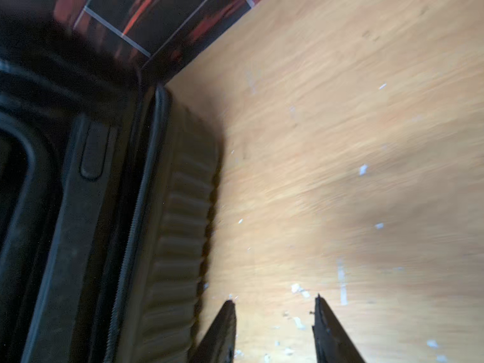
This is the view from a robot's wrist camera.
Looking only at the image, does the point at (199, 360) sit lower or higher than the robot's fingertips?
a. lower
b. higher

a.

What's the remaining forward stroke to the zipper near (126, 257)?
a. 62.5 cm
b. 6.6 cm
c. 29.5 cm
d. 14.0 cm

b.

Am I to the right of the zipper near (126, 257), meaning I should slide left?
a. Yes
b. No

a.

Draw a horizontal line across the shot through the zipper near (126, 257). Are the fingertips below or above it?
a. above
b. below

b.

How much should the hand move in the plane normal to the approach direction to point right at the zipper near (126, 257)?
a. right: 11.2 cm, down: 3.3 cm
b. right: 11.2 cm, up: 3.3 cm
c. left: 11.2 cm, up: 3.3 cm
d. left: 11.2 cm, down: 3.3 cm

d.

